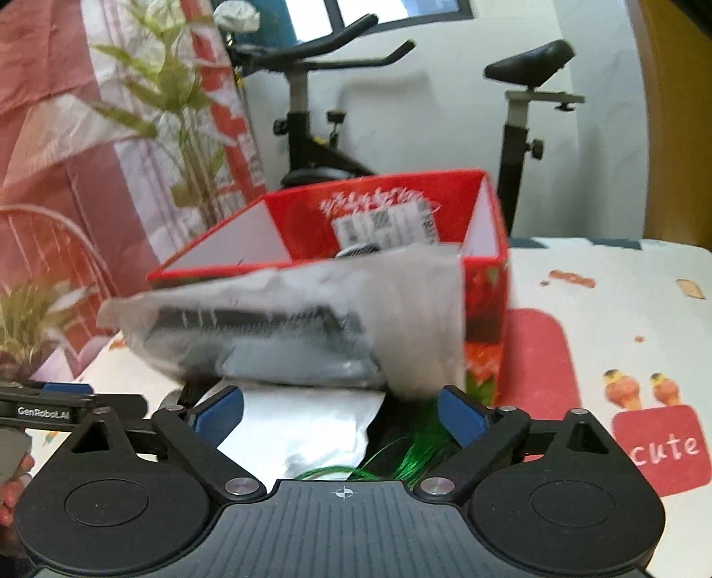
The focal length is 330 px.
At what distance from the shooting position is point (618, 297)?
0.28m

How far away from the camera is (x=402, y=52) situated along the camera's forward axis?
2.471ft

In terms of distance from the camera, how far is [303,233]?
45.4 centimetres

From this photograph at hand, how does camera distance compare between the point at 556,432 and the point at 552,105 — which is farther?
the point at 552,105

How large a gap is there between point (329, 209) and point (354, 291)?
291mm

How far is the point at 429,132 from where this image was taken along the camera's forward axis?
0.95m

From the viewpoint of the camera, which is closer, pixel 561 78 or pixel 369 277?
pixel 369 277

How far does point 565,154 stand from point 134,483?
47.24 inches

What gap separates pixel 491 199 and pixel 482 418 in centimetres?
21.2

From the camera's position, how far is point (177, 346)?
23.9cm

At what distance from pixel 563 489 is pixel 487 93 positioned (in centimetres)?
111.6

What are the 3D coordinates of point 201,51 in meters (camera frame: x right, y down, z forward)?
(-0.331, -0.618, 0.556)

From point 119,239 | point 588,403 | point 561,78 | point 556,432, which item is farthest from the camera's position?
point 561,78

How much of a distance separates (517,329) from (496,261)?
16.6cm

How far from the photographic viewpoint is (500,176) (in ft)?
2.33

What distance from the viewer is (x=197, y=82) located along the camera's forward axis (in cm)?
57.5

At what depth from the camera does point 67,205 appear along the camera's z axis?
1.238 ft

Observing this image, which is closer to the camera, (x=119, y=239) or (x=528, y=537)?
(x=528, y=537)

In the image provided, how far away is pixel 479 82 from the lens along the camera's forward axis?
78.7 centimetres

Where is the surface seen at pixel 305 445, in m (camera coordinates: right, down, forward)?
(-0.022, 0.083, 0.194)

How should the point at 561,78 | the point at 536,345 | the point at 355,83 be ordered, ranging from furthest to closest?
the point at 355,83 → the point at 561,78 → the point at 536,345

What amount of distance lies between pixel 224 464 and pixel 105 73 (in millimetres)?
694

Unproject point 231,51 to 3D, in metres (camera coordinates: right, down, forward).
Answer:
(-0.288, -0.684, 0.642)
